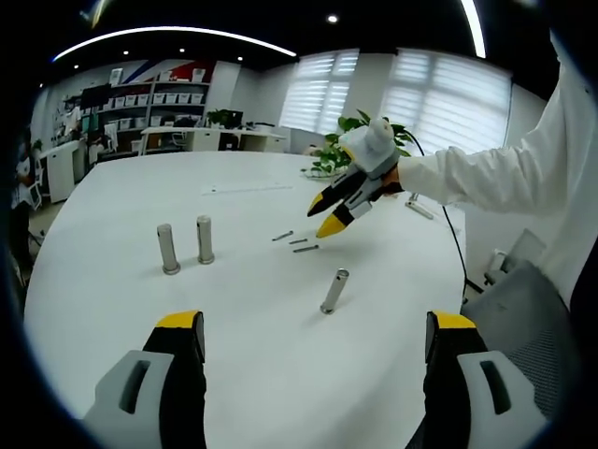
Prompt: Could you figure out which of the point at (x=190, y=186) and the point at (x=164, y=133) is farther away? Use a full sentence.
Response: Of the two, the point at (x=190, y=186) and the point at (x=164, y=133), the farther is the point at (x=164, y=133).

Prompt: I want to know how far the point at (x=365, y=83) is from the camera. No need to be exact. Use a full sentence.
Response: Measured from the camera, the point at (x=365, y=83) is 2339 millimeters away.

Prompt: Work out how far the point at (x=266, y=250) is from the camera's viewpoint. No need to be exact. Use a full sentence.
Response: In camera coordinates, the point at (x=266, y=250) has a depth of 310 millimeters.

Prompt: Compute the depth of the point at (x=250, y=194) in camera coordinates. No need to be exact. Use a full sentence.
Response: The estimated depth of the point at (x=250, y=194) from the camera is 499 millimeters.

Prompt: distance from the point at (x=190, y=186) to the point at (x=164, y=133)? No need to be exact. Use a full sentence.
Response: The distance separating the point at (x=190, y=186) and the point at (x=164, y=133) is roughly 4558 millimeters.

